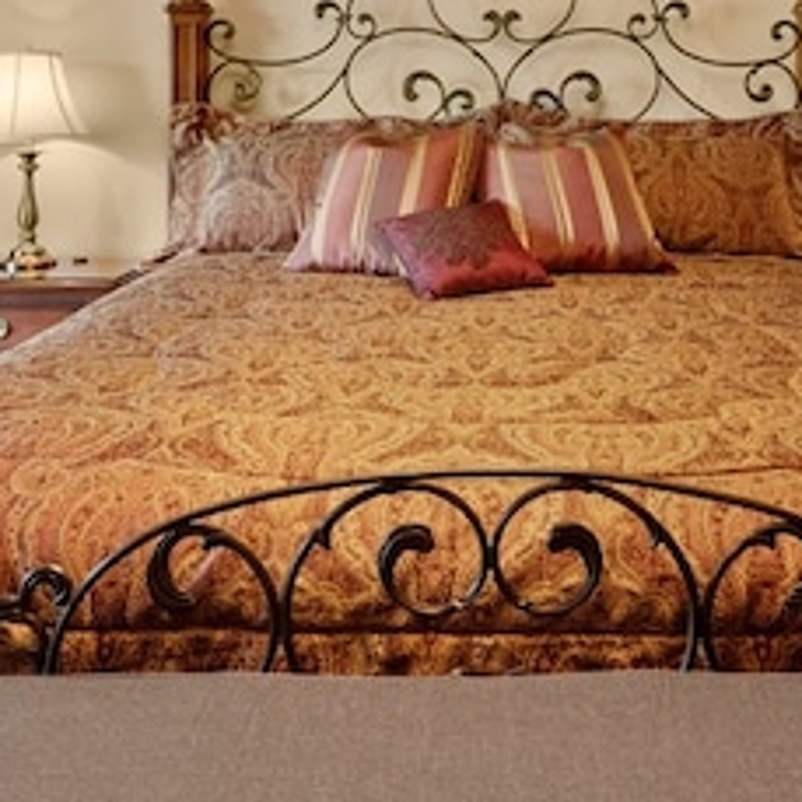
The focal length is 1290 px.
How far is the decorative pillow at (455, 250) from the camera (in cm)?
262.5
